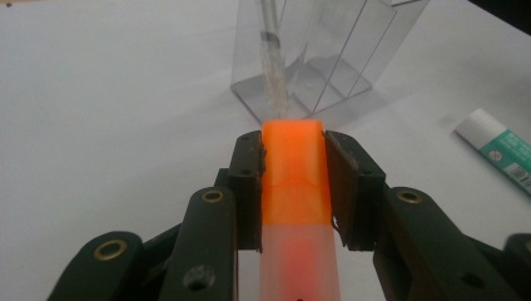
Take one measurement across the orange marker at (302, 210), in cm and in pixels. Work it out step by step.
True span ≈ 2.0 cm
Opposite edges: (263, 210), (329, 210)
Span in pixels = 329 - 263 = 66 px
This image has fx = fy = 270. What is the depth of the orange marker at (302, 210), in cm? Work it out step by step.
Depth = focal length * true span / span in pixels = 270 * 2.0 / 66 = 8.2 cm
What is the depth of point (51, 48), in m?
0.21
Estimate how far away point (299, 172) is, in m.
0.09
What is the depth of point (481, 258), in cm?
5.1
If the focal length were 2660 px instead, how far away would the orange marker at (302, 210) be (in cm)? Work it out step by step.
Depth = focal length * true span / span in pixels = 2660 * 2.0 / 66 = 80.6 cm
